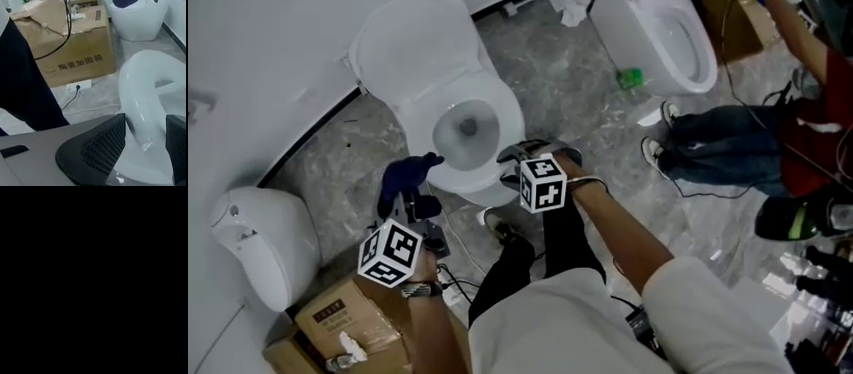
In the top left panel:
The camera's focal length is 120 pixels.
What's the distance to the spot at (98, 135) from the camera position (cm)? 8.5 cm.
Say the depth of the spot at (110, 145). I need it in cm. 9.7 cm.
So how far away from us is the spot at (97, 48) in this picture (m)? 0.817 m.
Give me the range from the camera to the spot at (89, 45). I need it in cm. 79.5 cm.
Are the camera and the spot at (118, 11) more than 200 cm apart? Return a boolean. False
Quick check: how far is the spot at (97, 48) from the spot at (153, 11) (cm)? 68.4 cm.
